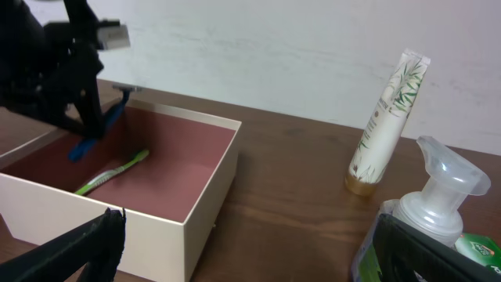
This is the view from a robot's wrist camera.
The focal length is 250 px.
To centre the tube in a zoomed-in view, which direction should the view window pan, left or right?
right
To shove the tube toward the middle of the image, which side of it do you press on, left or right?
right
